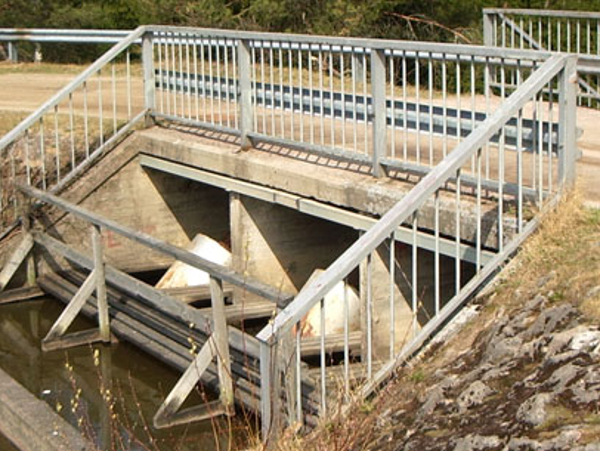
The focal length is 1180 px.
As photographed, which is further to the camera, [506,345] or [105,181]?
[105,181]

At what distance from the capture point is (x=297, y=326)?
6.71 metres

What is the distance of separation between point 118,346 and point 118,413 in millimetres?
1865

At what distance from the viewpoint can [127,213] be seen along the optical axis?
14253 mm

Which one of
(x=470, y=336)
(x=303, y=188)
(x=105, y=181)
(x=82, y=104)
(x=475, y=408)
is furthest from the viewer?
(x=82, y=104)

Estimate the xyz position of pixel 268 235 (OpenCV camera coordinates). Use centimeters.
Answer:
(-33, 11, 1226)

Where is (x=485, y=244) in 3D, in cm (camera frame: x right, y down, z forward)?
(127, 13, 817)

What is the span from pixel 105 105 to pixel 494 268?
10.6 m

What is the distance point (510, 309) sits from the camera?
23.3 feet

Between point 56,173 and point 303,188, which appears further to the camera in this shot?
point 56,173

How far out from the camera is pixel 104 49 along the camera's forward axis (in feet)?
93.9

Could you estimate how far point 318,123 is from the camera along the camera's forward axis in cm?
1267

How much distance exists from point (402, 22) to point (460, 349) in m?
17.3

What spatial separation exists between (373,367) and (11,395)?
338cm

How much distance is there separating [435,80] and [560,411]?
1593 centimetres

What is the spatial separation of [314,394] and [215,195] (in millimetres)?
7150

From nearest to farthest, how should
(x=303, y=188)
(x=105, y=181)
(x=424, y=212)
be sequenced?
(x=424, y=212) → (x=303, y=188) → (x=105, y=181)

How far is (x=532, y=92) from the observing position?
7506 millimetres

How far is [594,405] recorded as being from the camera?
5.47 meters

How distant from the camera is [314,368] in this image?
32.0 ft

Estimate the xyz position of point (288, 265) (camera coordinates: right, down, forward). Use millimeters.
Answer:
(-118, 419, 12469)

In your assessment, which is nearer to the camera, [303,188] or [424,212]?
[424,212]

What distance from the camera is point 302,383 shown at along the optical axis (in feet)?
27.5
